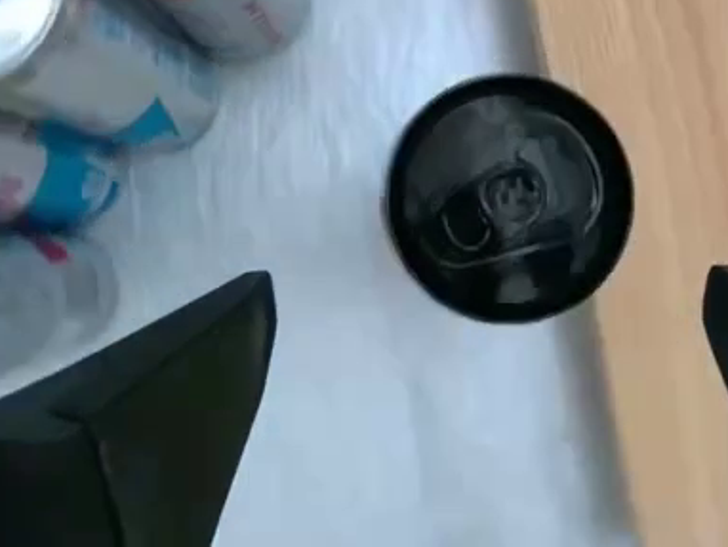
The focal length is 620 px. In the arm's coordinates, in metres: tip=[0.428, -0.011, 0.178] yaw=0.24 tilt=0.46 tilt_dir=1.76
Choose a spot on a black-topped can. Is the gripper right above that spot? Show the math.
Black-topped can: at (509, 202)
Going straight down, the gripper lands at: (476, 301)
Gap right in the picture: about 0.007 m
Gap up in the picture: about 0.022 m
Picture right, in the arm's axes = (cos(yaw), sin(yaw)) = (cos(0.24), sin(0.24)) = (0.971, 0.238)
Picture up, in the arm's axes = (-sin(yaw), cos(yaw)) = (-0.238, 0.971)
Move = gap right * picture right + gap up * picture up = 0.007 * (0.971, 0.238) + 0.022 * (-0.238, 0.971) = (0.002, 0.023) m
Goal = tip + move = (0.428, -0.011) + (0.002, 0.023) = (0.430, 0.012) m
Distance to move = sqrt(0.002^2 + 0.023^2) = 0.023 m
Lined up (within 0.02 m)? 0.023 >= 0.02, so no
